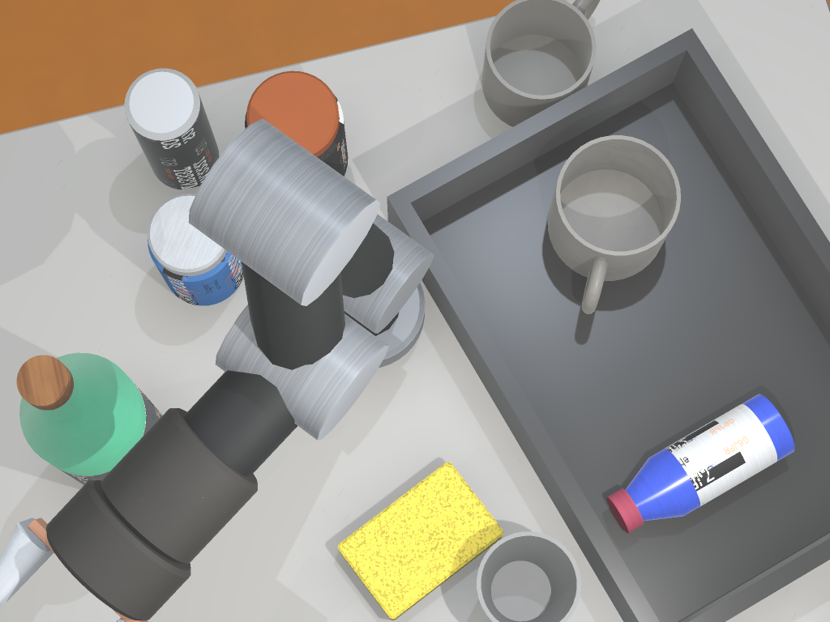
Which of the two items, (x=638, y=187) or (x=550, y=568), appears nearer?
(x=550, y=568)

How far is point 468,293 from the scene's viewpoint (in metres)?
1.347

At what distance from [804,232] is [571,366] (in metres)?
0.198

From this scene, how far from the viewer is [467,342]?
129.5 centimetres

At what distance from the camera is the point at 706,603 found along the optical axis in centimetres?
129.9

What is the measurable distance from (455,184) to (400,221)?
53 millimetres

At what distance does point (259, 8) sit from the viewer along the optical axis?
86.07 inches

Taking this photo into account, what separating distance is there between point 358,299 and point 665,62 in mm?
321

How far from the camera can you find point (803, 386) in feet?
4.373

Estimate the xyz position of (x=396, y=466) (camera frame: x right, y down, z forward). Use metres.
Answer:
(-0.014, 0.116, 1.323)

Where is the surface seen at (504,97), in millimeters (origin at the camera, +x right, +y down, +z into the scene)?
(67, -159, 1327)

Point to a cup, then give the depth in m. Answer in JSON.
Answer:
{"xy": [528, 580], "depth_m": 1.301}

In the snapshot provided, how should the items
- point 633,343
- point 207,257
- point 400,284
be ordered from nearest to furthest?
point 400,284 → point 207,257 → point 633,343

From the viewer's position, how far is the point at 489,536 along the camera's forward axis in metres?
1.285

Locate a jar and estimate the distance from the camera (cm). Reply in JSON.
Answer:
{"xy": [190, 256], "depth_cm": 124.6}

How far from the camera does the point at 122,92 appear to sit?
2163mm

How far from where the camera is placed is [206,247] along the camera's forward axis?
1.247m

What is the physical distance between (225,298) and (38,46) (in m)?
0.947

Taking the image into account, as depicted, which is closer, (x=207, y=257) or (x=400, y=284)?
(x=400, y=284)
